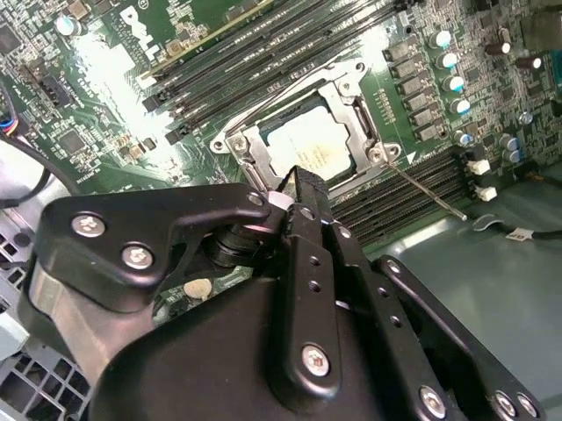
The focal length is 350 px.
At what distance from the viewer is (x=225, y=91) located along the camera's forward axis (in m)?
0.198

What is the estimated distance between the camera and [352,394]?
0.227ft

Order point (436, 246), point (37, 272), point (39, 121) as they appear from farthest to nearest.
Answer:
point (436, 246), point (39, 121), point (37, 272)

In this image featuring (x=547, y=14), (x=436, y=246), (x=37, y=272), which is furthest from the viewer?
(x=436, y=246)

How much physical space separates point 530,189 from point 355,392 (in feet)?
0.729

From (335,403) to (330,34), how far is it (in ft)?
0.599

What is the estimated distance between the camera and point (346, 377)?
0.072 meters

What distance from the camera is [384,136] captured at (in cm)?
21.7

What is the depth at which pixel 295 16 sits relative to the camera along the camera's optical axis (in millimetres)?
184

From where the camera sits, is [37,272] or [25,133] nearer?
[37,272]

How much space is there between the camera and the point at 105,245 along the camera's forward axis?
7.0 cm

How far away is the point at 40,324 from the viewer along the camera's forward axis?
78 mm

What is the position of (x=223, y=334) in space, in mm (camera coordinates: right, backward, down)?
(-11, -69, 25)

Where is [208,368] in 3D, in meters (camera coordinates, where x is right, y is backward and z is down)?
(-0.013, -0.061, 0.028)

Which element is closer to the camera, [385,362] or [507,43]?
[385,362]

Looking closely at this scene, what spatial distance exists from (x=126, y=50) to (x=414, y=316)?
0.191m

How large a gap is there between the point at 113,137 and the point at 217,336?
0.583 ft

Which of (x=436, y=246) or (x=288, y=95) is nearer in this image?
(x=288, y=95)

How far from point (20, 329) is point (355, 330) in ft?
0.519

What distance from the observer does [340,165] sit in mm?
215

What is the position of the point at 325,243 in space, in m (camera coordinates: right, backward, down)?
(0.017, -0.126, 0.013)

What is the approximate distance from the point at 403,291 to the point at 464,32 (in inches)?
6.48

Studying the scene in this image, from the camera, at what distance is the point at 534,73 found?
0.679ft
